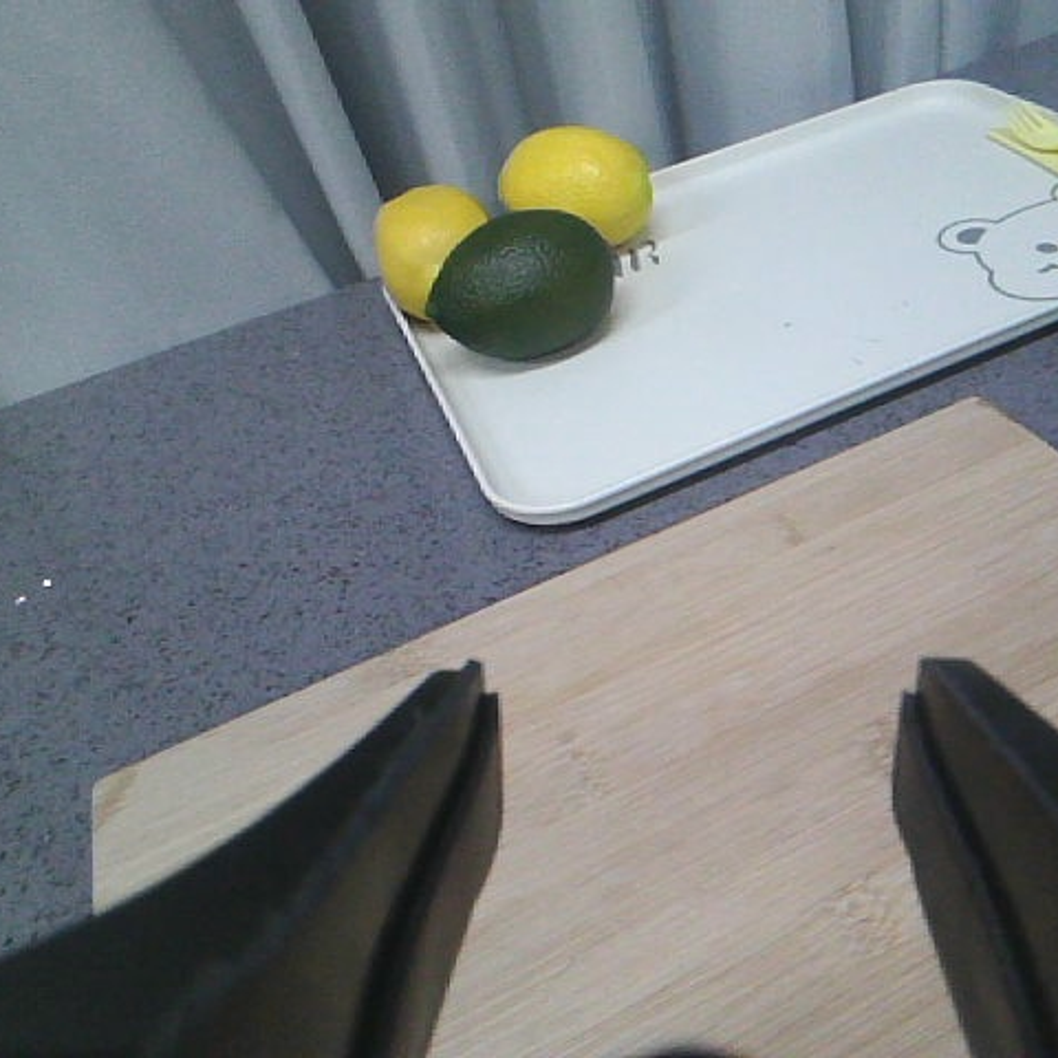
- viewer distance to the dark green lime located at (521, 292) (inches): 18
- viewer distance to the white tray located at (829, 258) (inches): 21
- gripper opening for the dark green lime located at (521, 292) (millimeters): 74
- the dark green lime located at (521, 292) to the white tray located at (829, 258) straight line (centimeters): 16
